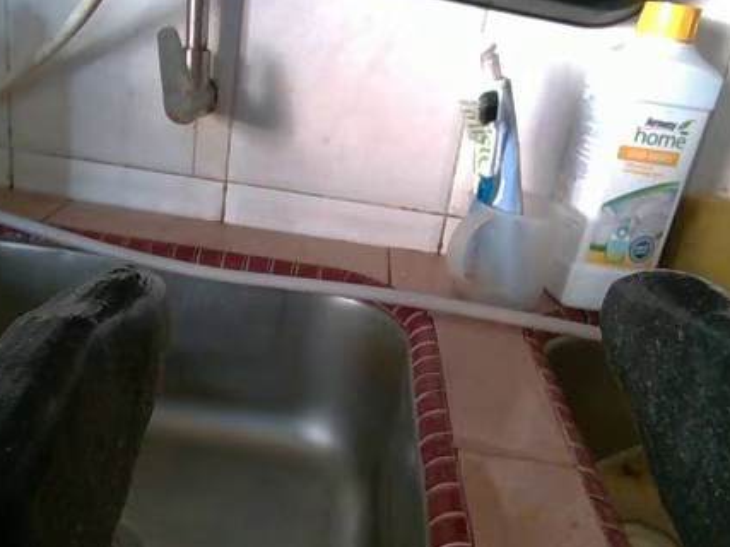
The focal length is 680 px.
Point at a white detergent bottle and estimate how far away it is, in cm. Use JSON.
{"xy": [650, 93], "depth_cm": 47.4}
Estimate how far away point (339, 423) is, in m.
0.536
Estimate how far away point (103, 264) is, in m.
0.522
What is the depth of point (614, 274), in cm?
51.7
